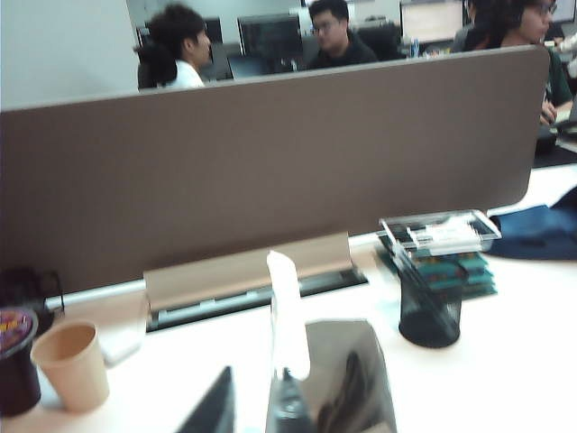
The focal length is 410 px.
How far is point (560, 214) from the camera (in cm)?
72.5
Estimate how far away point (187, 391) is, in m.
0.520
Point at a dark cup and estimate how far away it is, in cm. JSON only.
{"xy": [19, 322], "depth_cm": 49.2}
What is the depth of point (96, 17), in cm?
199.6
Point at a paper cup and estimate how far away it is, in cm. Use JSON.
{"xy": [85, 382], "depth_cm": 48.4}
